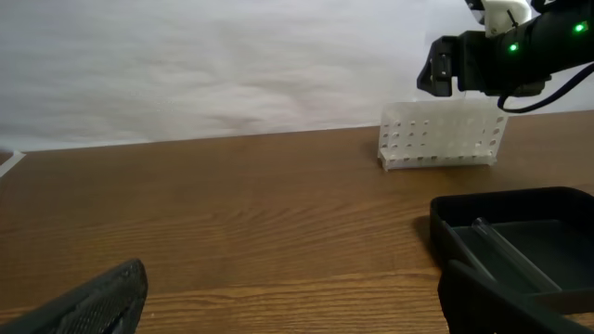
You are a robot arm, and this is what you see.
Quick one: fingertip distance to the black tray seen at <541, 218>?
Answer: 401 mm
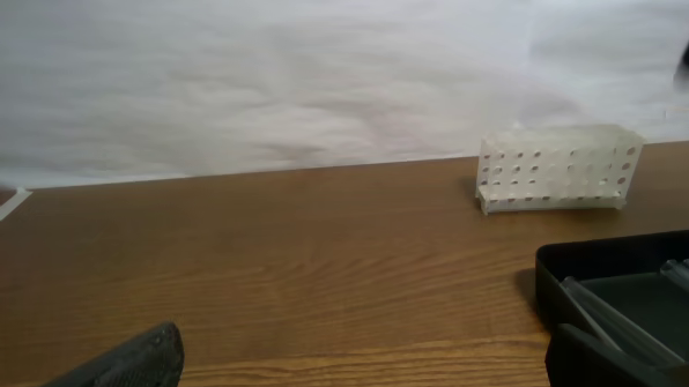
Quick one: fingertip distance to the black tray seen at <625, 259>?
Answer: 358 mm
